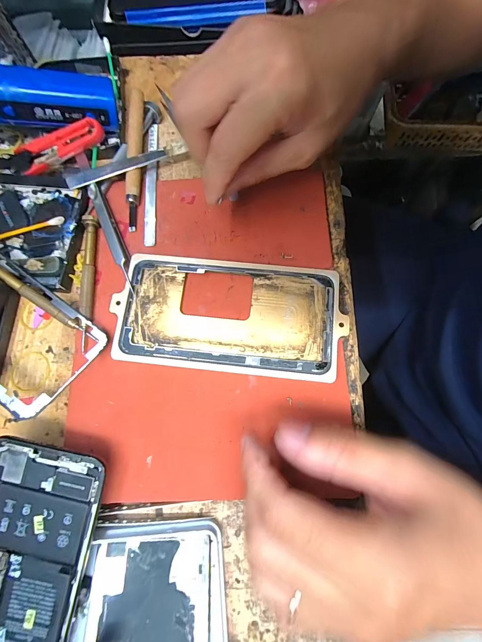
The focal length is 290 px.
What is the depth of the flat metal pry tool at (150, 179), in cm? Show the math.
Opposite edges: (152, 125), (149, 247)
Real span across the view: about 10.7 cm
Span in the image = sqrt((152 - 149)^2 + (247 - 125)^2) = 122 px
Depth = focal length * real span / span in the image = 290 * 10.7 / 122 = 25.4 cm
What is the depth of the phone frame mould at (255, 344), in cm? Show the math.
Opposite edges: (110, 305), (348, 329)
Real span across the view: about 18.2 cm
Span in the image = sqrt((348 - 110)^2 + (329 - 305)^2) = 239 px
Depth = focal length * real span / span in the image = 290 * 18.2 / 239 = 22.1 cm
